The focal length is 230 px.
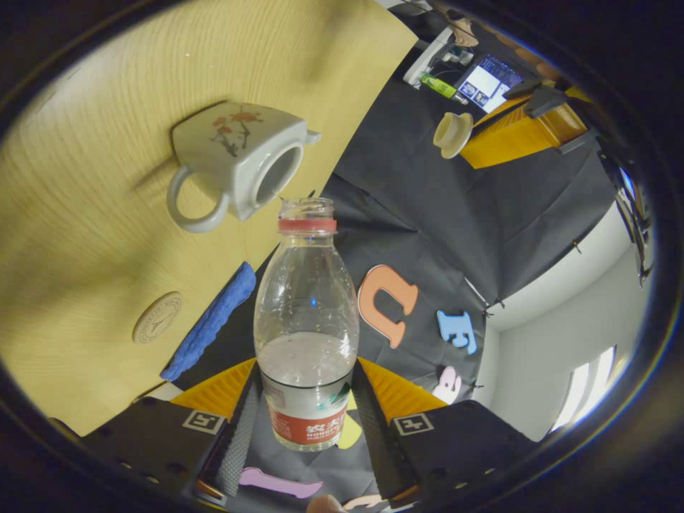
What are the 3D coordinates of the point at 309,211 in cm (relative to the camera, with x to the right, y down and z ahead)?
(-1.7, -2.7, 11.6)

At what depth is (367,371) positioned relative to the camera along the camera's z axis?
12.2cm

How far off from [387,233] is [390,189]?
24.4cm

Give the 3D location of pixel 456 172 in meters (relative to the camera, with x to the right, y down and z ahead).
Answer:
(0.598, -0.480, 0.990)

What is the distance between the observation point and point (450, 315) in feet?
3.78

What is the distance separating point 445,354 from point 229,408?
4.016 ft

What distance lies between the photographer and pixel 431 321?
41.18 inches

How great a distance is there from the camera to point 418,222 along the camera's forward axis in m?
1.17

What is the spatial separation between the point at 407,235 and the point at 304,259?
115.1 centimetres

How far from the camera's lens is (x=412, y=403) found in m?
0.09

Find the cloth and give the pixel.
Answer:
(210,320)

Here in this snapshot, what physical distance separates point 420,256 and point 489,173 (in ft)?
2.36

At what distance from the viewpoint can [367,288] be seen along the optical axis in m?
0.90

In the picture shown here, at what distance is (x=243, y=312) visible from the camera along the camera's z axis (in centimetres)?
62.5

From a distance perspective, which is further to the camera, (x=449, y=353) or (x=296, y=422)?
(x=449, y=353)

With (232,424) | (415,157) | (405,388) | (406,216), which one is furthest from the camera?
(406,216)

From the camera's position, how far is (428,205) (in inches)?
40.60

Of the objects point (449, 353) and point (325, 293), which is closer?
point (325, 293)

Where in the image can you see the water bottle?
(306, 335)
